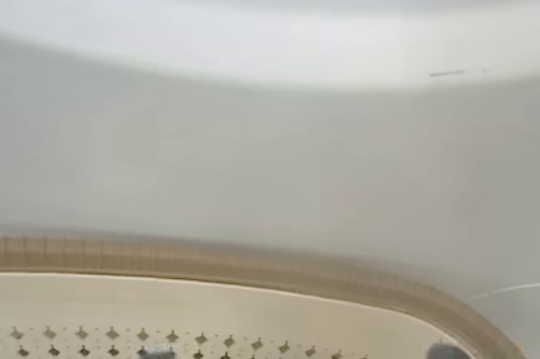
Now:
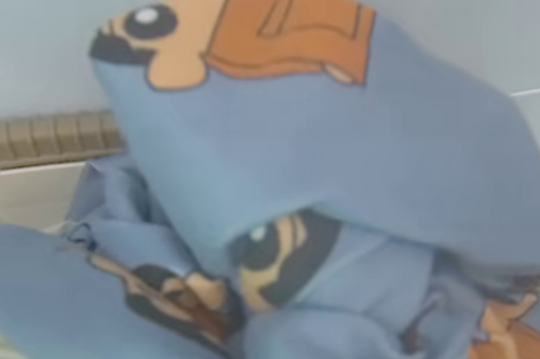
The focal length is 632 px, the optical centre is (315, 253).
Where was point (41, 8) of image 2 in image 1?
[241, 168]
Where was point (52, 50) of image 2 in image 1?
[232, 194]
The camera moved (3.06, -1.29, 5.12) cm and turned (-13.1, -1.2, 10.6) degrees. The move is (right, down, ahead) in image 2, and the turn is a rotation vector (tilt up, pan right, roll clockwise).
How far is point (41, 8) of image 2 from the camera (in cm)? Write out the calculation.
Same point in image 1: (241, 168)
Lens distortion: small
With the camera's turn undone = (241, 168) rotated by (13.1, 1.2, -10.6) degrees = (222, 30)
Shift in x = 222 - 41 = 181 px
Pixels from centre = 222 - 315 = -93 px
Depth = (focal length * move right - pixels from centre * move ahead) / shift = (632 * 3.06 - (-93) * 5.12) / 181 = (1933.92 - (-476.16)) / 181 = 2410.08 / 181 = 13.3 cm
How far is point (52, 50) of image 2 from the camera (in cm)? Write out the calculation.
Same point in image 1: (232, 194)
Lens distortion: small
With the camera's turn undone = (232, 194) rotated by (13.1, 1.2, -10.6) degrees = (218, 60)
Shift in x = 218 - 52 = 166 px
Pixels from centre = 218 - 315 = -97 px
Depth = (focal length * move right - pixels from centre * move ahead) / shift = (632 * 3.06 - (-97) * 5.12) / 166 = (1933.92 - (-496.64)) / 166 = 2430.56 / 166 = 14.6 cm
